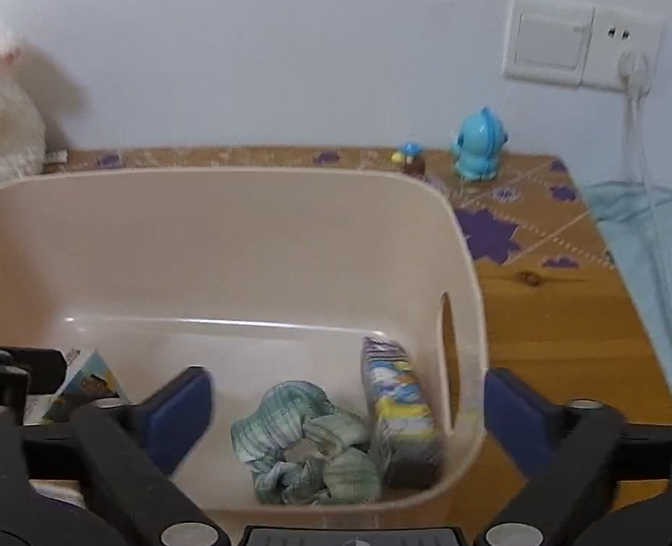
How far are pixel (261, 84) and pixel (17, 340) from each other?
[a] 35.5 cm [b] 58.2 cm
a
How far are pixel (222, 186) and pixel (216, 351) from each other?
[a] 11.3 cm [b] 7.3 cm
a
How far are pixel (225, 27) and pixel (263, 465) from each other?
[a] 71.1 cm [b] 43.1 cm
b
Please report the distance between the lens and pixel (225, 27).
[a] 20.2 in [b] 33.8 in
a
